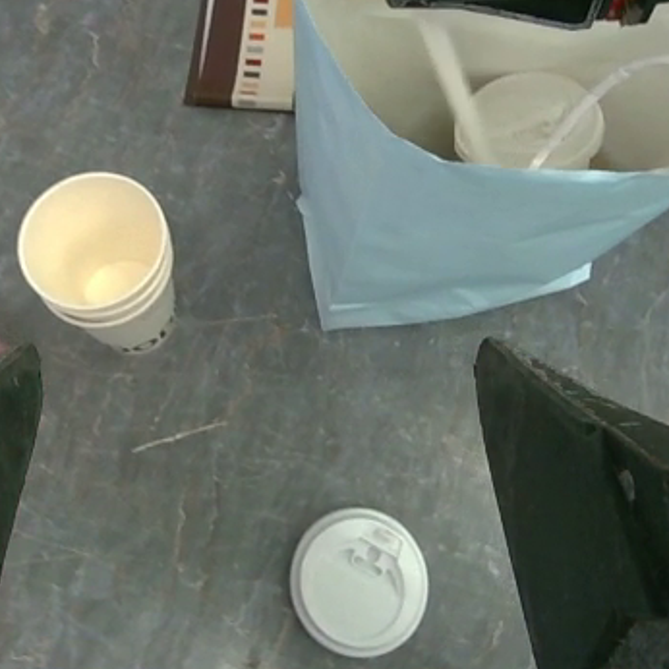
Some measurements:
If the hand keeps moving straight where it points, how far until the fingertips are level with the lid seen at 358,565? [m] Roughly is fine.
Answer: 0.08m
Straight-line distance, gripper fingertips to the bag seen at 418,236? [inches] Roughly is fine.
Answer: 10in
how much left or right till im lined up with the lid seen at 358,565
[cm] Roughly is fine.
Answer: 6cm right
